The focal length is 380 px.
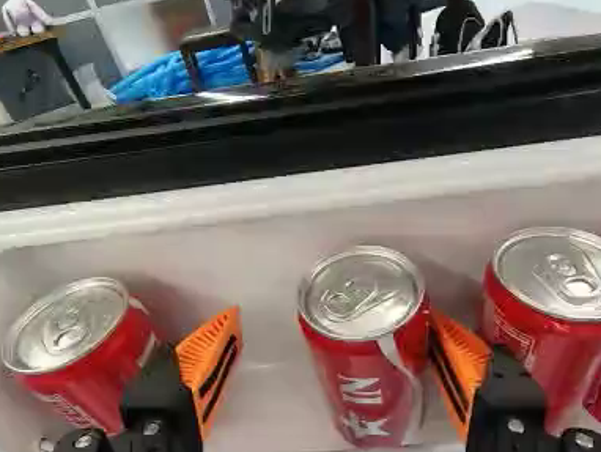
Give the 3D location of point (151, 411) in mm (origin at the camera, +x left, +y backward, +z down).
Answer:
(48, -122, 60)

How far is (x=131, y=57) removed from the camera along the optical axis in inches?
128.19

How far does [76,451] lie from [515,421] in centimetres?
13.6

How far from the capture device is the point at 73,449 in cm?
11.3

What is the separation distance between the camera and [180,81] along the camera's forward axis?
10.368ft

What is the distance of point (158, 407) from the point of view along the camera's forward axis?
0.400 ft

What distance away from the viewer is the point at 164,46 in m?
3.38

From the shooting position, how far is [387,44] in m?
2.60

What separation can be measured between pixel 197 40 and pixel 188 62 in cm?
17.2

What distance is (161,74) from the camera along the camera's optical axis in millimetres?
3055

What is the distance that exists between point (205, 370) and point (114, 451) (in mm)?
38

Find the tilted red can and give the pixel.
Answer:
(82,355)

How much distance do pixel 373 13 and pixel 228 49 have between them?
141.7cm

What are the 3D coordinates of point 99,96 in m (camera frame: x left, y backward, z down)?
(1.480, -3.005, -0.951)

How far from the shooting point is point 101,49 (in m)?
3.10
